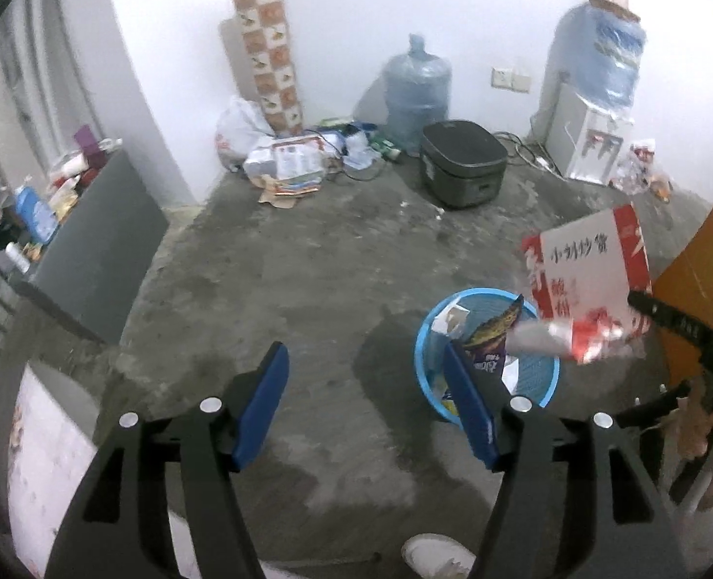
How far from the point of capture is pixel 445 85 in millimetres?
865

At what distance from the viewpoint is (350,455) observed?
0.574 metres

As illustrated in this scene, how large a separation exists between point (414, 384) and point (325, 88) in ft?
3.923

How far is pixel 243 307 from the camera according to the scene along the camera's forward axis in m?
0.799

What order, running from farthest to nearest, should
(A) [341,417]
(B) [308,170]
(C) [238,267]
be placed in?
(B) [308,170]
(C) [238,267]
(A) [341,417]

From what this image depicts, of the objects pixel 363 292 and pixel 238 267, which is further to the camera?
pixel 238 267

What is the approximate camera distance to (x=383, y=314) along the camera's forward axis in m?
0.742

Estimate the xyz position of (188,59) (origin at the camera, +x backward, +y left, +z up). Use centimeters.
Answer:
(-74.1, 64.6, 84.3)

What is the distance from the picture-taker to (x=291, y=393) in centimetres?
66.2

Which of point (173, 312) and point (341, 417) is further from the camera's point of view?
point (173, 312)

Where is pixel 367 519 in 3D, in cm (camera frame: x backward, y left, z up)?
(-49.3, -1.8, -48.4)

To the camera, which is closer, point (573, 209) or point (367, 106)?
point (573, 209)

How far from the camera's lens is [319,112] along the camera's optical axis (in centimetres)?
120.0

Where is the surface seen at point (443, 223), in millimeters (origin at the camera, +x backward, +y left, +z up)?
(-878, -268, 202)

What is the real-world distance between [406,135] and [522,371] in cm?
91.9

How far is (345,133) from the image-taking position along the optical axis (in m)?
1.113

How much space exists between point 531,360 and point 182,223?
4.036 feet

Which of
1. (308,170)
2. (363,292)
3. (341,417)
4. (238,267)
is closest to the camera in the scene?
(341,417)

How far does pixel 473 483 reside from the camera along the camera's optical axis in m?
0.504

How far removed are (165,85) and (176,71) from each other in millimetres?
78

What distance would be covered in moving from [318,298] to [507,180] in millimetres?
802

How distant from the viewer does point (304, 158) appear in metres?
0.987

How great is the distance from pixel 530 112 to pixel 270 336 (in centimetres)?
133.4
